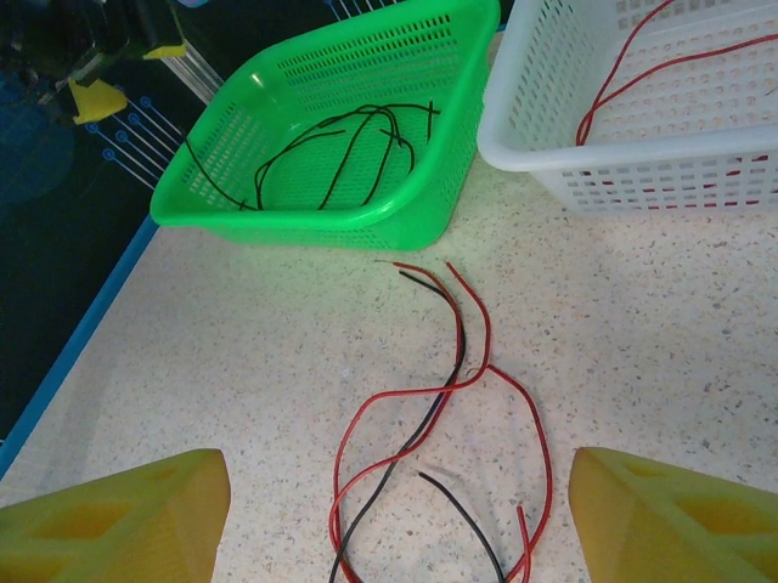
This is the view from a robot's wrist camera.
What's the image-vertical offset of the white basket at <687, 142> from the gripper's line in the wrist camera, in inches? Reply in plain English. In the gripper's frame, the white basket at <687, 142> sits relative to its pointing line, up or down, at 1.5 in up.
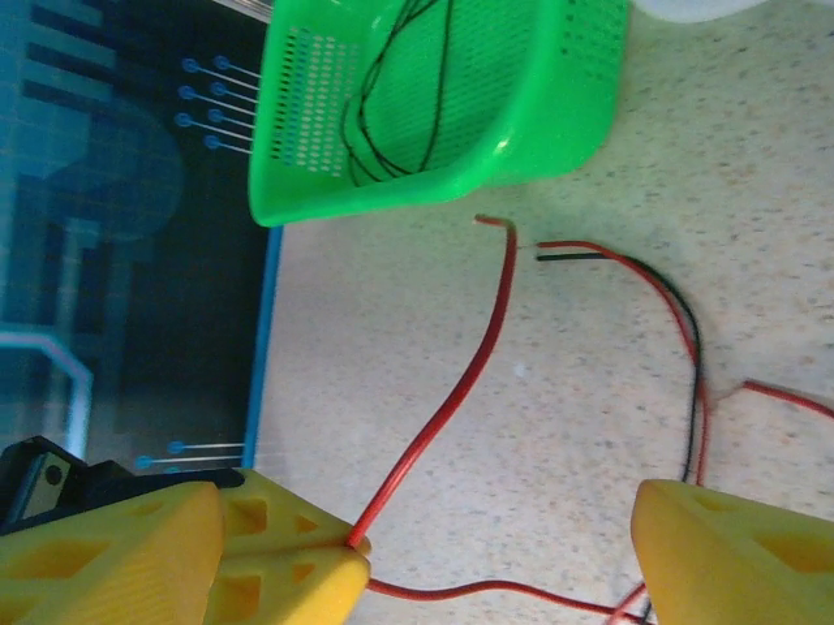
What's the image-vertical offset of the green plastic basket at <531, 81> from the gripper's line in the wrist camera, in inches? Reply in plain English. In the gripper's frame, the green plastic basket at <531, 81> sits relative to its pointing line, up or down, at 2.7 in up.
